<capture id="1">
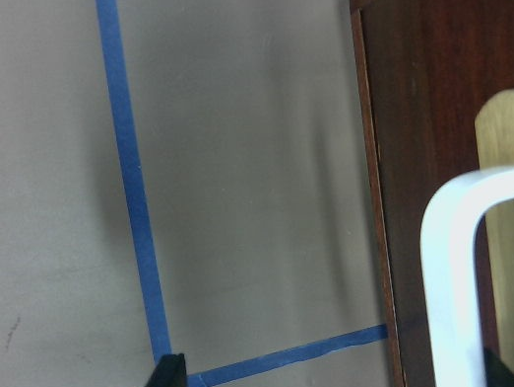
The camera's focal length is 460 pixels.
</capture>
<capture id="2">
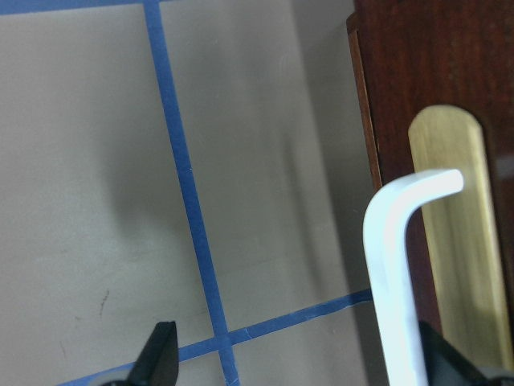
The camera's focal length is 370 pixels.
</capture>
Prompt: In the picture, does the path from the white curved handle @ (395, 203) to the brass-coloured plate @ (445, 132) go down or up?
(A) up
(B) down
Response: A

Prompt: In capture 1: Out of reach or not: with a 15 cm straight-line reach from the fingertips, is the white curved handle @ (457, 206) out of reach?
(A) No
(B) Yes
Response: A

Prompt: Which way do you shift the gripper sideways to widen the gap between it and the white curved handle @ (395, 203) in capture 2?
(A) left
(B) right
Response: A

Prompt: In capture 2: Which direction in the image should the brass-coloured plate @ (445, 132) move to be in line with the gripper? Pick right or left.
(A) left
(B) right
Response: A

